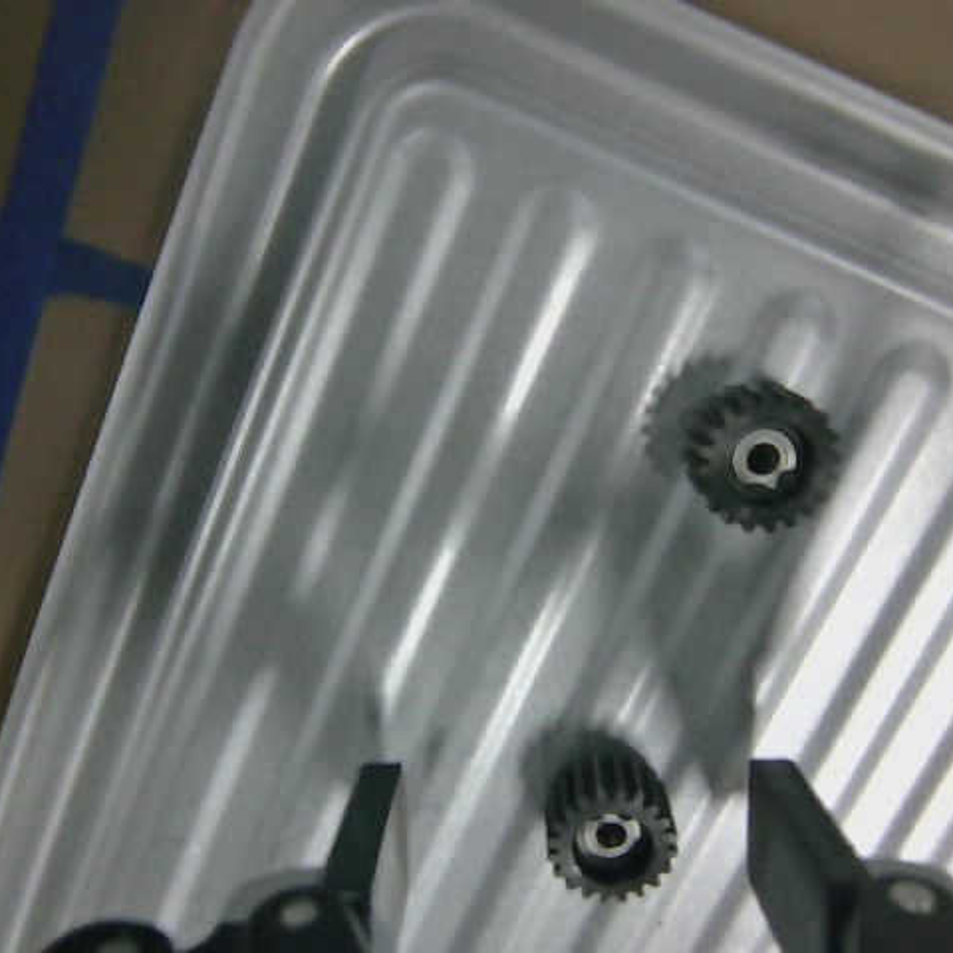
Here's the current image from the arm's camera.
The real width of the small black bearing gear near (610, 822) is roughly 2.0 cm.
